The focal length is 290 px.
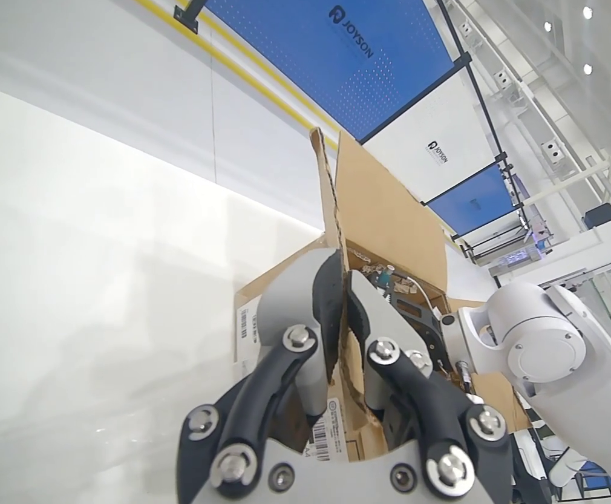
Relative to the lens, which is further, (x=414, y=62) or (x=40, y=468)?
(x=414, y=62)

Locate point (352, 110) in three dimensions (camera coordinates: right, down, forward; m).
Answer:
(0.365, -1.094, 2.277)

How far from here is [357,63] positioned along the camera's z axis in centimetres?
196.1

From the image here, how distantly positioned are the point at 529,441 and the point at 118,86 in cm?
349.1

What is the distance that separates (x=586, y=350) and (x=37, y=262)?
1.637 feet

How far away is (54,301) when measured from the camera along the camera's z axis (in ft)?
0.827

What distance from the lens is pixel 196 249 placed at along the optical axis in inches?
14.46

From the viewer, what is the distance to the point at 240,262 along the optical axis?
406mm

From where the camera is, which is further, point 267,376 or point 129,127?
point 129,127

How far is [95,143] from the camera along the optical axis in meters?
0.338

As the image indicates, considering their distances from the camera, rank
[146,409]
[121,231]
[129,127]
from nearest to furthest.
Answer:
[146,409], [121,231], [129,127]

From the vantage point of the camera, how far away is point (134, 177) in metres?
0.353

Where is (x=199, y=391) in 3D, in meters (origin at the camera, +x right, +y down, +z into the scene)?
(-0.107, 0.141, 0.292)

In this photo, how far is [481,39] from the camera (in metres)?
5.081

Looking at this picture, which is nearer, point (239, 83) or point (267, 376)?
point (267, 376)

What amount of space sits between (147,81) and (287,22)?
93.1 centimetres

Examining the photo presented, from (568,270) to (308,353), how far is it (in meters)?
6.330

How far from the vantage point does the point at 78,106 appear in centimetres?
103.6

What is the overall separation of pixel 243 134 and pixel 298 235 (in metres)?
1.274

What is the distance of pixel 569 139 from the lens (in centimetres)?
493.1

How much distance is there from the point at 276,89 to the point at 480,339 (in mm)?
2130

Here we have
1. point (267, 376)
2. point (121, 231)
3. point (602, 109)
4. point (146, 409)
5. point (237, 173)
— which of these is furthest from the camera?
point (602, 109)

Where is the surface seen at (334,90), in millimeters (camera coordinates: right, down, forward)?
(212, -1154, 2124)
